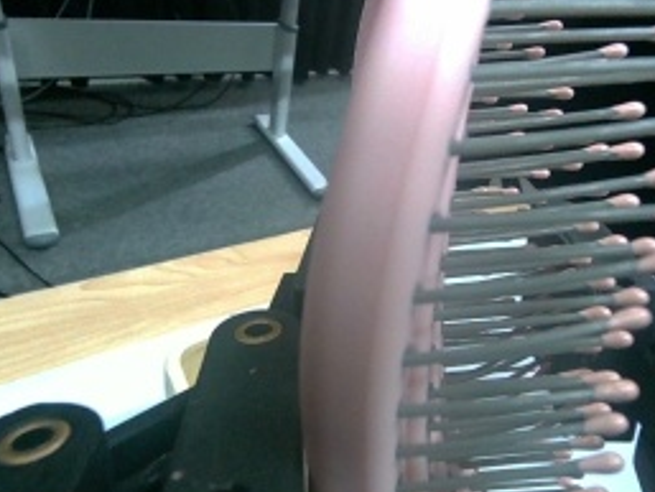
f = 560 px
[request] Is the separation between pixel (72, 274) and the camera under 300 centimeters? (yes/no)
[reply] Yes
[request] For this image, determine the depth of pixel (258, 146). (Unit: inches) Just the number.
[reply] 74.4
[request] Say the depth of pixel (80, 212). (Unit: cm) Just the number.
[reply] 149.9
